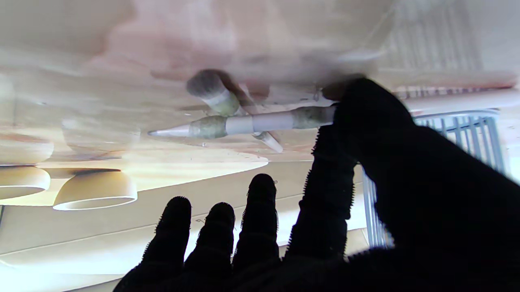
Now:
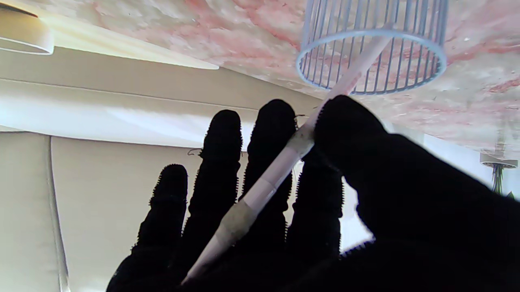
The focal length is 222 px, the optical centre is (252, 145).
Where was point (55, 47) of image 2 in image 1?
[138, 192]
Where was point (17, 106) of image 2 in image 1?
[122, 253]
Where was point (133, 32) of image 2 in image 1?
[193, 161]
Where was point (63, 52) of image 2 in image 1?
[144, 194]
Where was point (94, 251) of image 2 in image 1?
out of view
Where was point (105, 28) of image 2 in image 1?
[170, 162]
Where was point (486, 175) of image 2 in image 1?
out of view
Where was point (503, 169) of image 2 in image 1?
out of view
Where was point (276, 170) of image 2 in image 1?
moved
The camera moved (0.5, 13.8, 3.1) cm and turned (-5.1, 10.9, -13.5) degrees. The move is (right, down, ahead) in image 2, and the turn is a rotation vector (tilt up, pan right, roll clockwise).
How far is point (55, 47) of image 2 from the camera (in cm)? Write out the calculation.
Same point in image 1: (138, 192)
Lens distortion: small
Without the rotation = (138, 192) rotated by (5.1, -10.9, 13.5) degrees = (73, 140)
Disparity in y = 140 - 47 = 93 px
Pixels from centre = 140 - 145 = -5 px
Depth = (focal length * move down - pixels from centre * move ahead) / disparity = (222 * 13.8 - (-5) * 3.1) / 93 = (3063.6 - (-15.5)) / 93 = 3079.1 / 93 = 33.1 cm
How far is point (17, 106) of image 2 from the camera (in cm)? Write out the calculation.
Same point in image 1: (122, 253)
Lens distortion: too large to triangulate
Depth by eye: about 29.1 cm
